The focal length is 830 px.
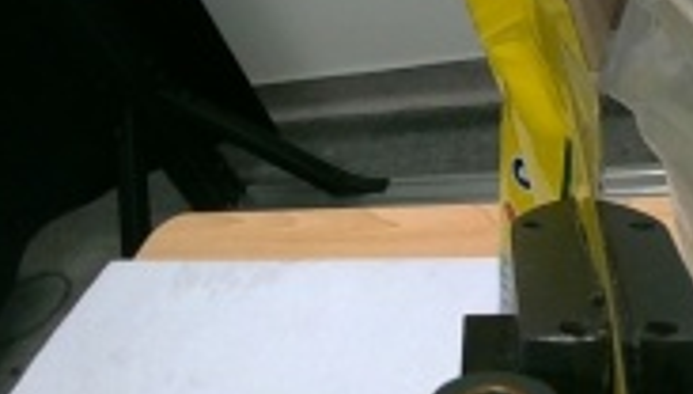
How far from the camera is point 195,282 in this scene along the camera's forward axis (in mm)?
568

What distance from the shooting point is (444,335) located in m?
0.439

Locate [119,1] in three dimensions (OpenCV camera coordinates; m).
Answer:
(-0.373, -0.331, 1.507)

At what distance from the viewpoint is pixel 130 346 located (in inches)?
21.64

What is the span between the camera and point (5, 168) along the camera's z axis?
5.423 ft

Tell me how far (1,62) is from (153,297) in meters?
1.152

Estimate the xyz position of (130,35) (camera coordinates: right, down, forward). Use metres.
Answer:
(-0.359, -0.276, 1.522)

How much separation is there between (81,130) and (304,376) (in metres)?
1.388

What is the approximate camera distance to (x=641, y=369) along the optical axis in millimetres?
75

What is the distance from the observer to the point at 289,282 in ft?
1.726

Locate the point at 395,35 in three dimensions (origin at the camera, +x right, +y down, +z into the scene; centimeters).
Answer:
(10.4, -31.9, 165.3)

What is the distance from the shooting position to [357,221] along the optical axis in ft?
1.862

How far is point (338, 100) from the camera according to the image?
1834mm

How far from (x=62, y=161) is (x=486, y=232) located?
1390 millimetres

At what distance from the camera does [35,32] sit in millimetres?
1615
